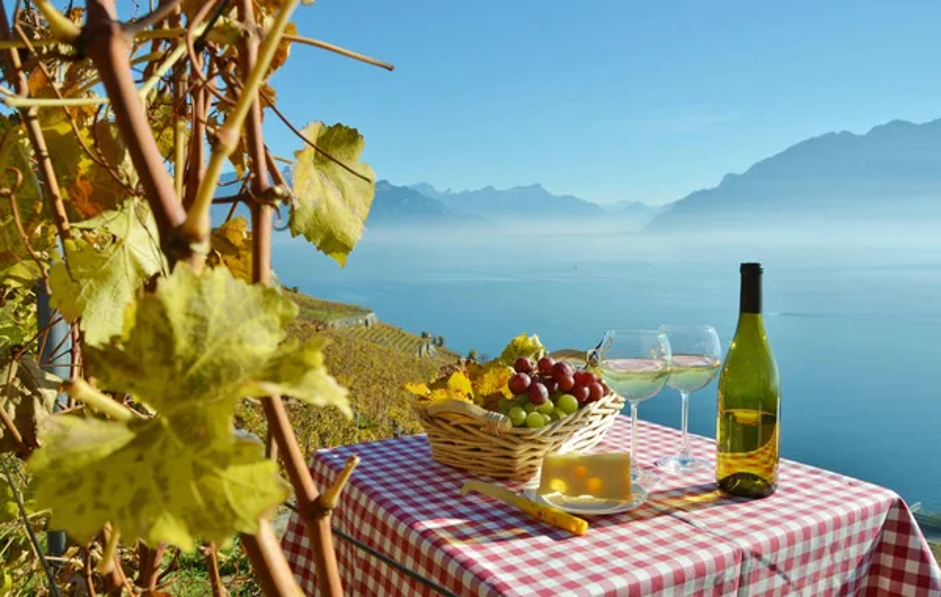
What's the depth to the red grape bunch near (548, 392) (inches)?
About 65.3in.

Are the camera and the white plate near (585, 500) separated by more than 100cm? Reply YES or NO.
YES.

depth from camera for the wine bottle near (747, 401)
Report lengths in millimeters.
About 1635mm.

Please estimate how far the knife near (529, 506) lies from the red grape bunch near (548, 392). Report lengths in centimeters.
About 20.1cm.

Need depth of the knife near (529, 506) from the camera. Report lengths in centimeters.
About 150.2cm.

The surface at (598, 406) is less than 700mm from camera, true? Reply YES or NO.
NO.

